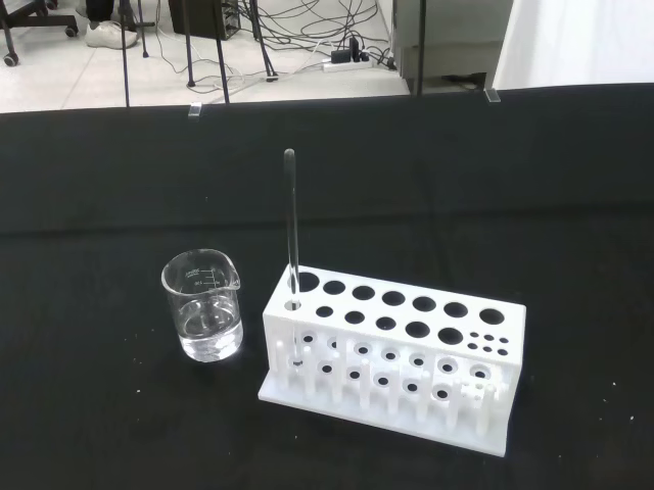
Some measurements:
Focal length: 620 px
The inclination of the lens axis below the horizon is 41°.
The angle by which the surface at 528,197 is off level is 0°.
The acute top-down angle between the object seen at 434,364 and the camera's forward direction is 72°.
